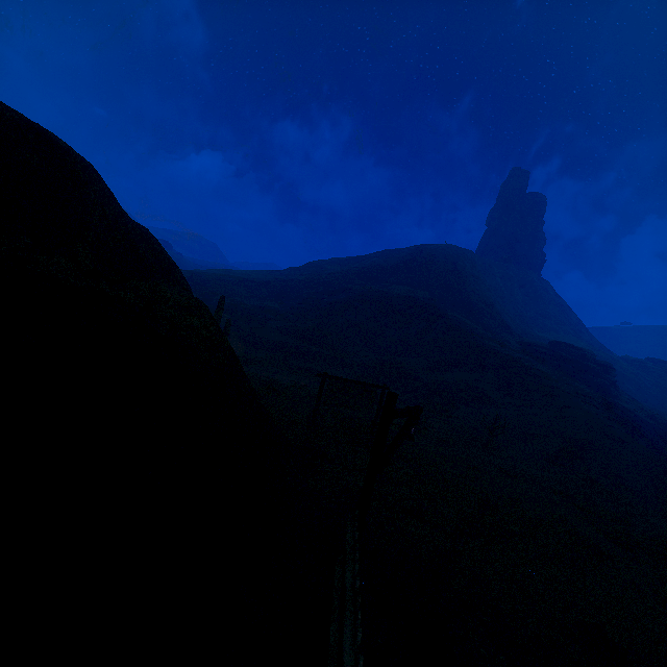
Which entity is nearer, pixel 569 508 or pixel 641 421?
pixel 569 508

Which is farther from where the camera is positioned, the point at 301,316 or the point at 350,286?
the point at 350,286

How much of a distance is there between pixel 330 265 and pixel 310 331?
2980cm

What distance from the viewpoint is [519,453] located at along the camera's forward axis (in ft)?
59.5

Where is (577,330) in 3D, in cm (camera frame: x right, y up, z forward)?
(5670, 60, 7738)

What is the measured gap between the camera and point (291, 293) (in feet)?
160

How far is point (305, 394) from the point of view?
19.0 metres

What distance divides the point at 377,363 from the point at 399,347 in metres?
6.54

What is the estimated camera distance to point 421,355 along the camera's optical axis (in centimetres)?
3381

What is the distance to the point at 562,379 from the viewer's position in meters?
30.8

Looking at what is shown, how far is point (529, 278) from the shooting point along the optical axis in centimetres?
7950

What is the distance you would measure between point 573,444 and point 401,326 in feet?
64.9

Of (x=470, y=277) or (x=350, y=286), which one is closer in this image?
(x=350, y=286)

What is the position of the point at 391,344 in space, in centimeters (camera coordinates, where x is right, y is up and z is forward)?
(632, -120, 3644)

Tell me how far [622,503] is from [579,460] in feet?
16.3

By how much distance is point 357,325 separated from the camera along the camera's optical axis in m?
36.8

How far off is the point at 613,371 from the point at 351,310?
36.5 meters

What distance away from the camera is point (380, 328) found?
37.2 m

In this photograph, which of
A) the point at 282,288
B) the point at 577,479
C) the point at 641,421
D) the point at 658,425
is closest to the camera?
the point at 577,479

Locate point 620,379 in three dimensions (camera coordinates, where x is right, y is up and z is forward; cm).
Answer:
(4630, -748, 5378)

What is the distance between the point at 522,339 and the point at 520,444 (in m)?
31.5

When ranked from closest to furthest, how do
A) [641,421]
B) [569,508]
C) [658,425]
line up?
[569,508] < [641,421] < [658,425]

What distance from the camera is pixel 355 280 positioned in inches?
1970
